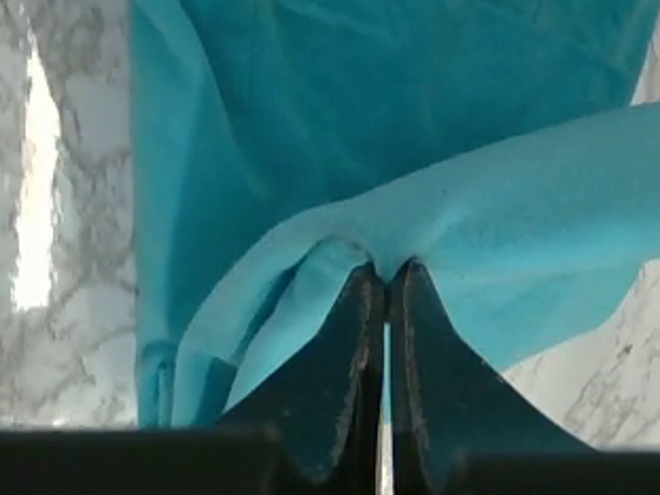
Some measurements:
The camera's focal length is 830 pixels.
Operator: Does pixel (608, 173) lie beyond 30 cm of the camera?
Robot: Nope
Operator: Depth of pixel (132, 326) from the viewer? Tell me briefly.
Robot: Looks like 27.8 cm.
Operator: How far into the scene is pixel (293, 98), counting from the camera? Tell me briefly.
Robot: Roughly 25.5 cm from the viewpoint.
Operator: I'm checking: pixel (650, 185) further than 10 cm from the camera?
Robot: Yep
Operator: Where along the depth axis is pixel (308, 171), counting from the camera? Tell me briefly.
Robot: It's roughly 26.4 cm from the lens.
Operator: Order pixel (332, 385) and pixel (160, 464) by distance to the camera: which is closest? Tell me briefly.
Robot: Closer: pixel (160, 464)
